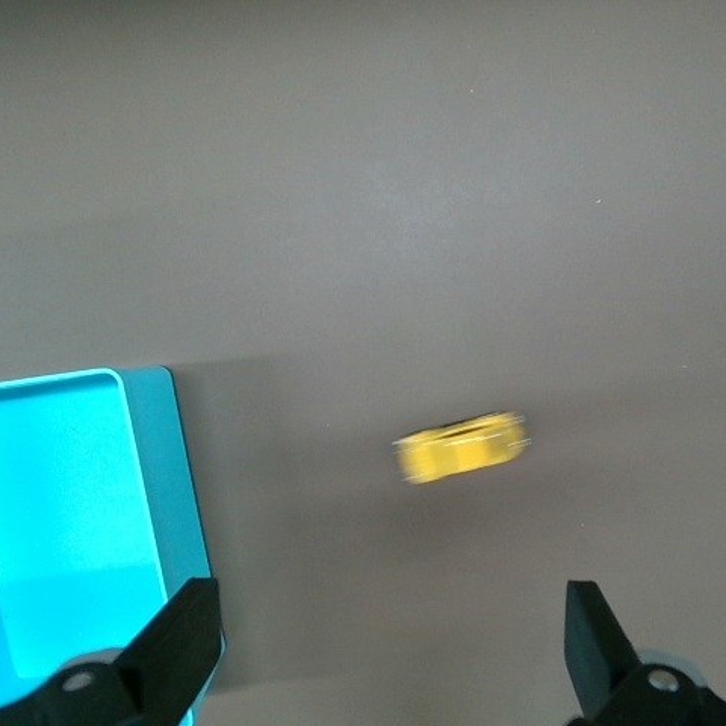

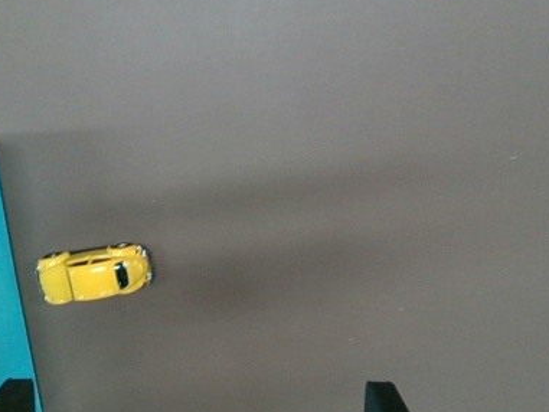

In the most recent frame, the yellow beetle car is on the left.
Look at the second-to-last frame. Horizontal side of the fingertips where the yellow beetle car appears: right
